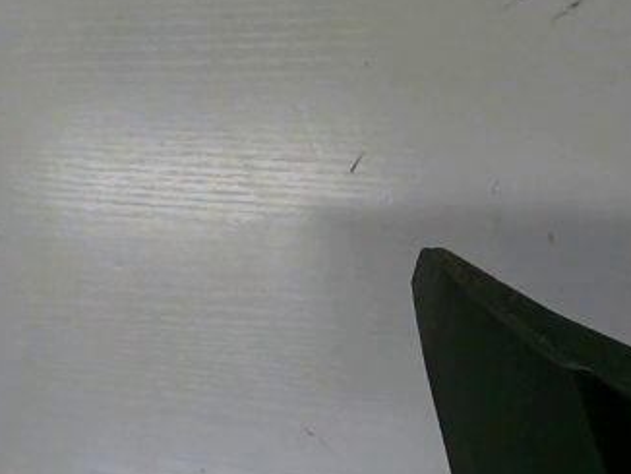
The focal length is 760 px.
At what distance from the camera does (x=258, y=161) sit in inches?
10.81

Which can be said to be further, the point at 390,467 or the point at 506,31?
the point at 390,467

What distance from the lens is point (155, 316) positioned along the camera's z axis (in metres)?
0.289

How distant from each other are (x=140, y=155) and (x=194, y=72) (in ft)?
0.126

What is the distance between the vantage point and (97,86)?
0.287m

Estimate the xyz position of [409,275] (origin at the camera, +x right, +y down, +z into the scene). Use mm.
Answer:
(31, 13, 265)

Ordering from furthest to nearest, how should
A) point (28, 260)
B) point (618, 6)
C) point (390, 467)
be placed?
point (28, 260)
point (390, 467)
point (618, 6)

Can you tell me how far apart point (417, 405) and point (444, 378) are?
135 millimetres

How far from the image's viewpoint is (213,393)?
286 mm

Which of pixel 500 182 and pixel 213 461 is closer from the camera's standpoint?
pixel 500 182

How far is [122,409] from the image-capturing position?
11.64 inches

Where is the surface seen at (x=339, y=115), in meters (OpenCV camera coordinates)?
(0.008, -0.043, 0.266)

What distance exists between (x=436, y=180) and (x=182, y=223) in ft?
0.308

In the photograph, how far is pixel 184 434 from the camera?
0.290m

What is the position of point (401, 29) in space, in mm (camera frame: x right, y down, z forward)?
(29, -71, 258)

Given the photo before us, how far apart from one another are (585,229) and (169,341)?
151 millimetres

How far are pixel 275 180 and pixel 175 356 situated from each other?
0.078 meters

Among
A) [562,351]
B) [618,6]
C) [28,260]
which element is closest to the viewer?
[562,351]

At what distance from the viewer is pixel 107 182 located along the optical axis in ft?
0.950

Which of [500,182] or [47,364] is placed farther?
[47,364]

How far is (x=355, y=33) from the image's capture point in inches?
10.32

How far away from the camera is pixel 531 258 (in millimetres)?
255
